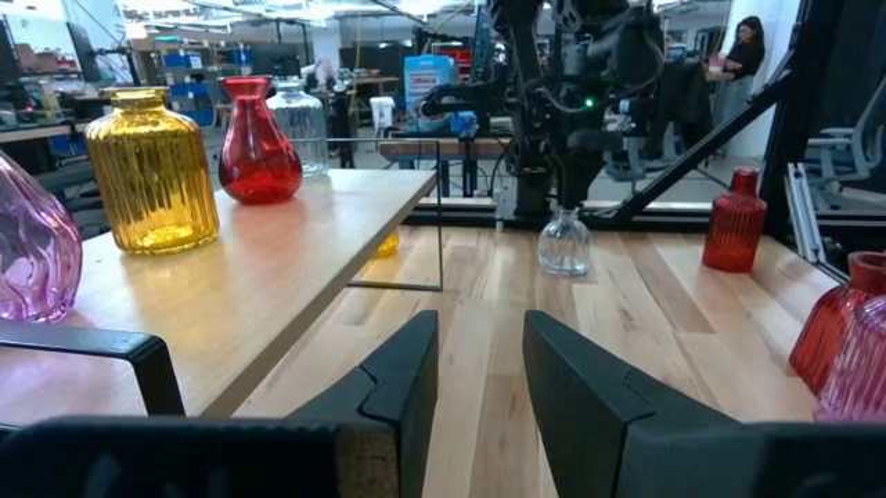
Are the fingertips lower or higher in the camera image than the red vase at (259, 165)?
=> The fingertips are lower in the camera image.
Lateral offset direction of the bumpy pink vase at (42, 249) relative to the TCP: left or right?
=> Left!
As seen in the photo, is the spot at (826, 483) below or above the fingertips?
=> In the photo, the spot at (826, 483) is below the fingertips.
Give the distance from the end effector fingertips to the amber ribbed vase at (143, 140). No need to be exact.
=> That's about 24 cm.
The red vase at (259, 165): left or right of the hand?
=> The red vase at (259, 165)? left.
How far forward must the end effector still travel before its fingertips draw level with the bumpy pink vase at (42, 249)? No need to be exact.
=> 8 cm forward.
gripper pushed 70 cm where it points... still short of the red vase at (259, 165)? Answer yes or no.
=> no
